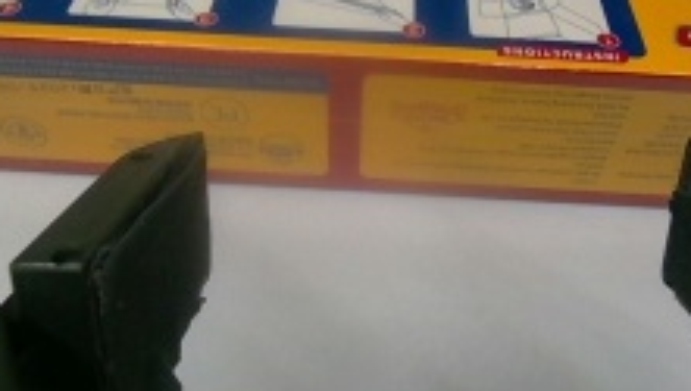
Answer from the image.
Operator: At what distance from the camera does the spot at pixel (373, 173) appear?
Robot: Roughly 8.1in.
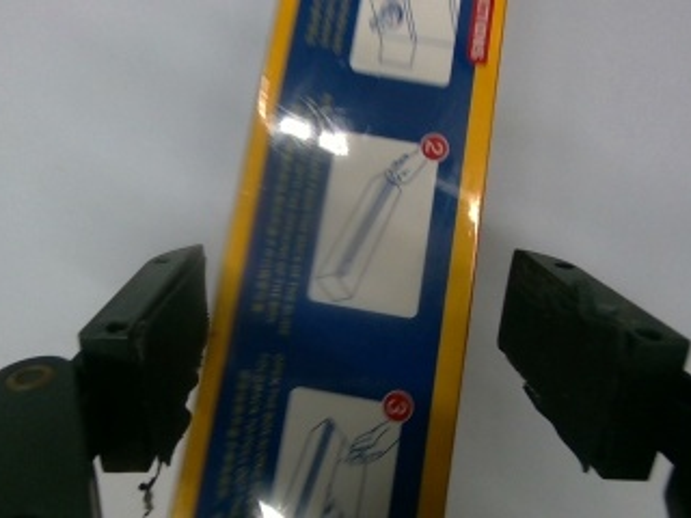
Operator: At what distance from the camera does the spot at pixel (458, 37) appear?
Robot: Roughly 3.8in.
